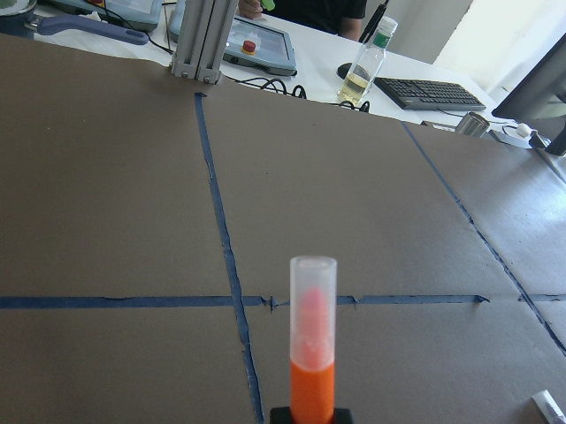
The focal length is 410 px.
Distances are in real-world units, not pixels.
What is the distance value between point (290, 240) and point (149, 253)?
0.150 metres

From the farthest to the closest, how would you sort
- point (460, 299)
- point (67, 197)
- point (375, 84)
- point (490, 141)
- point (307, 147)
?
point (375, 84)
point (490, 141)
point (307, 147)
point (460, 299)
point (67, 197)

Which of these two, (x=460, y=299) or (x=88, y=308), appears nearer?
(x=88, y=308)

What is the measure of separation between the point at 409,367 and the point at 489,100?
1.362 m

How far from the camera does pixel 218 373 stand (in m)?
0.315

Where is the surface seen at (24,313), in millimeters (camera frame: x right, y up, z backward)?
(-186, -71, -294)

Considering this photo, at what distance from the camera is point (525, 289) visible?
0.546m

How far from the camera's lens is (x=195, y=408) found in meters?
0.290

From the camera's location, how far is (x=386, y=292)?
0.444 metres

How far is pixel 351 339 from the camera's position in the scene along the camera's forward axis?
1.258ft

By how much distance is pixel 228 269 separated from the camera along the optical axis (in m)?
0.388

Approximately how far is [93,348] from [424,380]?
28.7 cm

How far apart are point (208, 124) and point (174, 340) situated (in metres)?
0.312

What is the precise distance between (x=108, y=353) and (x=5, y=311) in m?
0.078

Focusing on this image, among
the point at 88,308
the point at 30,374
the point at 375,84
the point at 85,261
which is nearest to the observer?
the point at 30,374

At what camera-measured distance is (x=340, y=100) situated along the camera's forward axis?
3.327 ft

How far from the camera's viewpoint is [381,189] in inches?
23.24

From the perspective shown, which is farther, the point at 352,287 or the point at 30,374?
the point at 352,287

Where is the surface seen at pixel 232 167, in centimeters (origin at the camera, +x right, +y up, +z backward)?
(-6.2, 5.7, -50.0)

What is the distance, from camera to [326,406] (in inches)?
5.54

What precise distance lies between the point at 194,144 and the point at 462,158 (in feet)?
1.720

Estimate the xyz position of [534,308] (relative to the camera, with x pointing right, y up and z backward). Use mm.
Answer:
(321, -121, -524)

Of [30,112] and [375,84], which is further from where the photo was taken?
[375,84]
